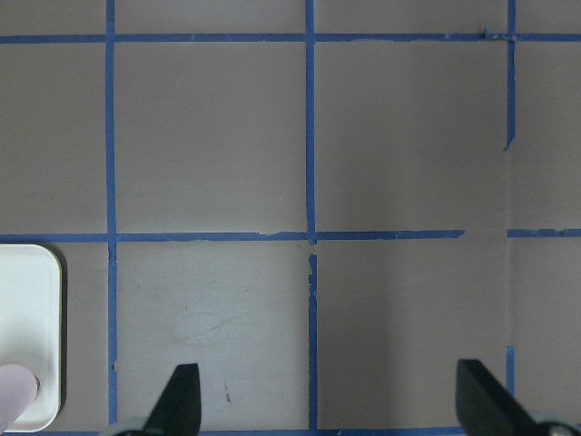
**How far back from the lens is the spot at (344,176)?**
509 mm.

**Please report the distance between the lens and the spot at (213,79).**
507 mm.

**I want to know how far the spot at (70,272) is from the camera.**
505 mm.

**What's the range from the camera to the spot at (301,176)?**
509 mm.

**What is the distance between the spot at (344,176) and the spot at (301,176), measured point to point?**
52 mm.

